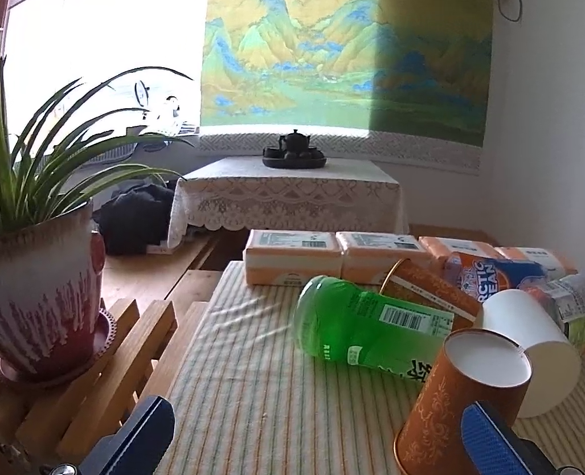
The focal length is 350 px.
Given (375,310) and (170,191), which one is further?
(170,191)

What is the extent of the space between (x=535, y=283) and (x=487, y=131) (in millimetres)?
1676

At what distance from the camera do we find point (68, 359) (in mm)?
253

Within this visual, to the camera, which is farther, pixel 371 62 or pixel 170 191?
pixel 371 62

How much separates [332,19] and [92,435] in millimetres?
1824

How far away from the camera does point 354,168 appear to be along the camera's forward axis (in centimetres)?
135.0

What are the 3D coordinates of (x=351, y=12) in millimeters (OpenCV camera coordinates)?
(264, -1146, 1475)

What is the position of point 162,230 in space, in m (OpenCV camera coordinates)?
(-0.500, -0.037, 1.289)

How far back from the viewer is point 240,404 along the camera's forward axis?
228mm

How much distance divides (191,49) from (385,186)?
1345 millimetres

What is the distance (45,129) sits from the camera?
2220 mm

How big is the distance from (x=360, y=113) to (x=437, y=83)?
0.438m

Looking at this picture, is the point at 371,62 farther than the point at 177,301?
Yes

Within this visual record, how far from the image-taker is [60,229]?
0.752 feet

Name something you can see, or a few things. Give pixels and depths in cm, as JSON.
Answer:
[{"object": "green-and-white label", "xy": [582, 309], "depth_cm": 22.8}, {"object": "tabletop", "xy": [289, 454], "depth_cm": 18.6}]

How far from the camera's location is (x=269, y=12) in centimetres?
150.1

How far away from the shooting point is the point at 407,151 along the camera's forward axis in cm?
169.3

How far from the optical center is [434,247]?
42.8 cm
